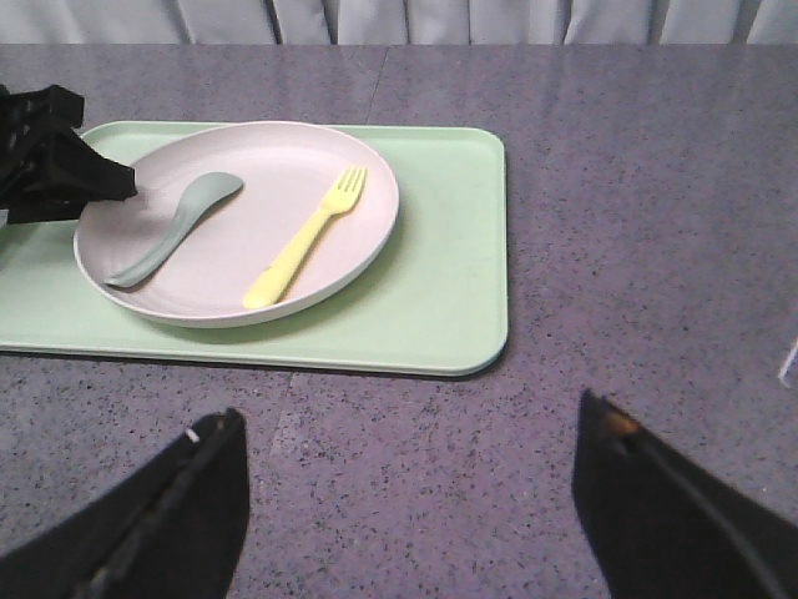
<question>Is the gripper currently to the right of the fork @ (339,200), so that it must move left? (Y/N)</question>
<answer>Y.</answer>
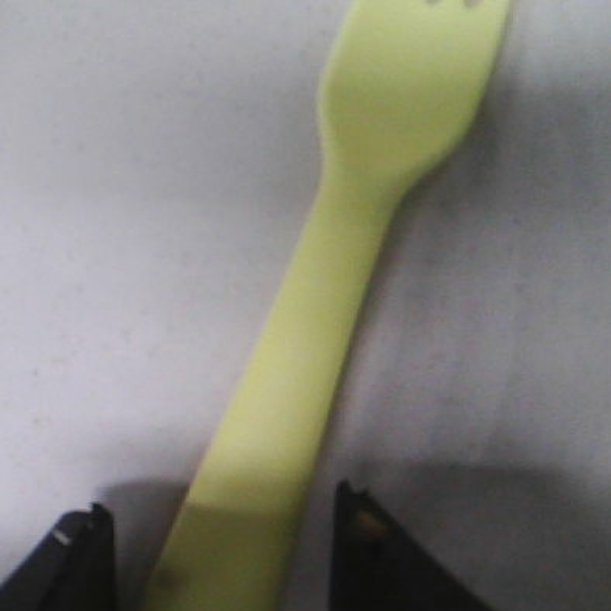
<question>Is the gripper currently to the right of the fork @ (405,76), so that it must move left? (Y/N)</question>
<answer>N.</answer>
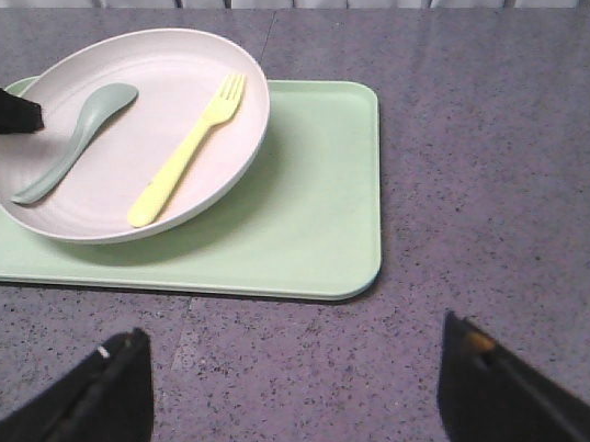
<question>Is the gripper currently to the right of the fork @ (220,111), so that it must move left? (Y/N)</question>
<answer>Y.</answer>
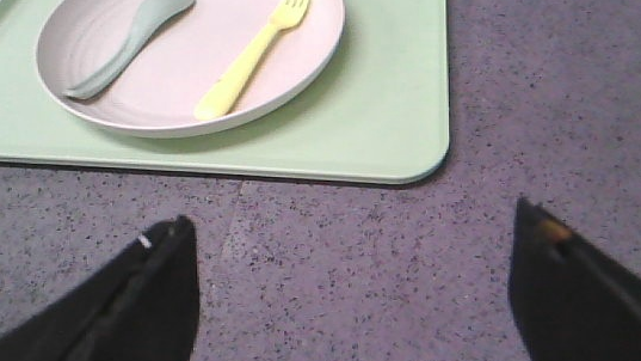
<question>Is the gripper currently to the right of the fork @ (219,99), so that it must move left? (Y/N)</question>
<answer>Y.</answer>
